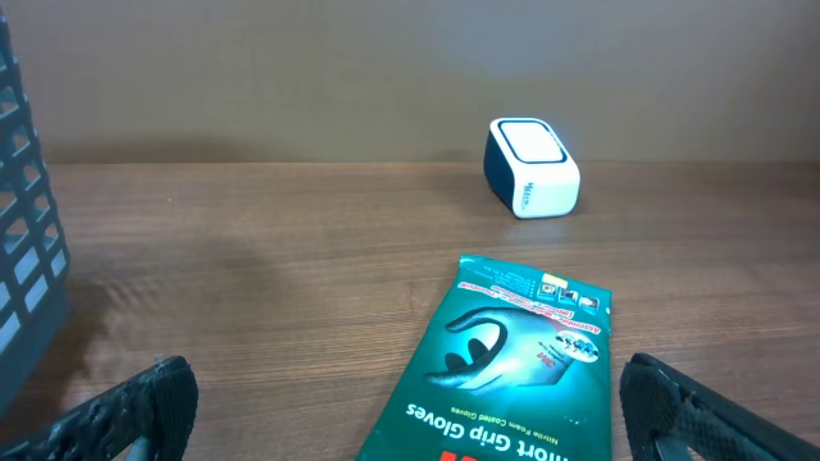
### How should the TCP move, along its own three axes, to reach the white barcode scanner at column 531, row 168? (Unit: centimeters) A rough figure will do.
right: 14 cm, down: 7 cm and forward: 39 cm

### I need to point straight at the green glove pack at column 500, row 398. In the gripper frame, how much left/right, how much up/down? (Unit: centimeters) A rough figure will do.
right: 6 cm and down: 14 cm

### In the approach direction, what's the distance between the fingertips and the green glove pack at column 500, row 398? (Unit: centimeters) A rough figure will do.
12 cm

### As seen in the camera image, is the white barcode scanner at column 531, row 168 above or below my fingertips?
above

